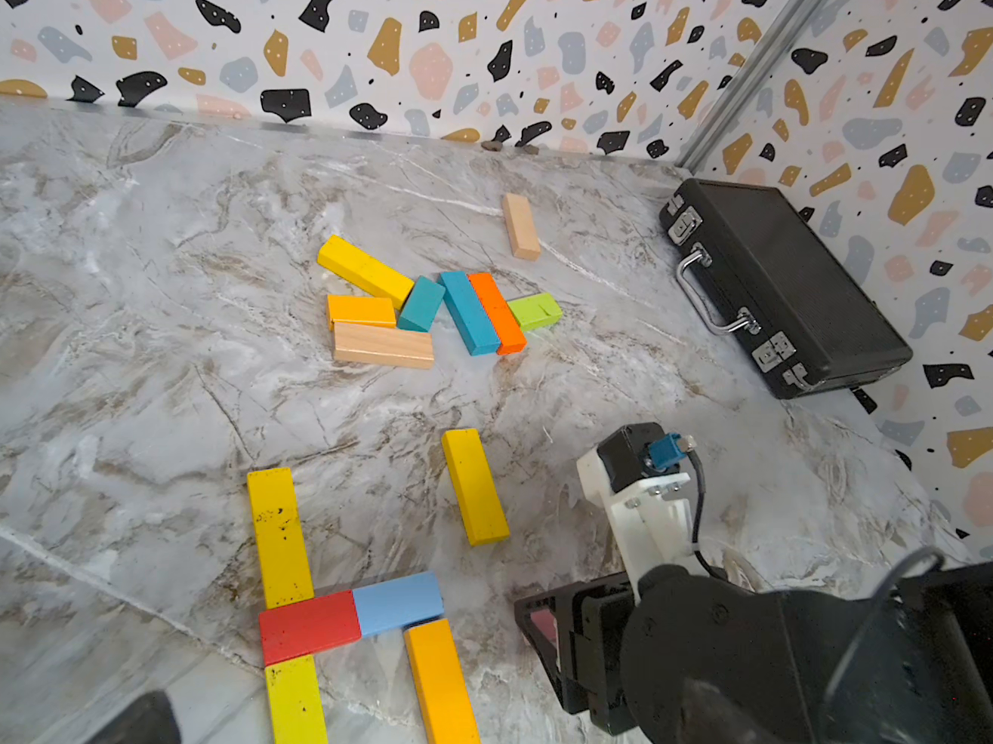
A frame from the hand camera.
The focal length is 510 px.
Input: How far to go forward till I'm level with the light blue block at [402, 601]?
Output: The axial distance from the jaws to the light blue block at [402, 601] is 194 mm.
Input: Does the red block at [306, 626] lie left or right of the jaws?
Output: In the photo, the red block at [306, 626] is found to the left of the gripper.
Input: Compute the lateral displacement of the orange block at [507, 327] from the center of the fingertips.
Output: Compared with the fingertips, the orange block at [507, 327] sits off to the side by 81 mm right.
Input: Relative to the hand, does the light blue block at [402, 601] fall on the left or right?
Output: To center on the light blue block at [402, 601], the arm must translate left.
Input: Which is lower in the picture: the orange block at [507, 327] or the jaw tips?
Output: The jaw tips are lower in the picture.
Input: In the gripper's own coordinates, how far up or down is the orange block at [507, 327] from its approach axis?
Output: The TCP, moving up or down in the gripper's own frame to center on the orange block at [507, 327], needs to go 57 mm down.
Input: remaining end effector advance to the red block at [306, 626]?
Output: Along the tool axis, the red block at [306, 626] sits beyond the tool tip by 169 mm.
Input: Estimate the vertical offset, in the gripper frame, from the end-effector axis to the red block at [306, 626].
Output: The up/down move of the end effector in its own frame that lines it up with the red block at [306, 626] is 160 mm down.
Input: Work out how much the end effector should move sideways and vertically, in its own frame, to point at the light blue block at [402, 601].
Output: To line the gripper up with the light blue block at [402, 601] in its own frame, it should move 16 mm left and 166 mm down.
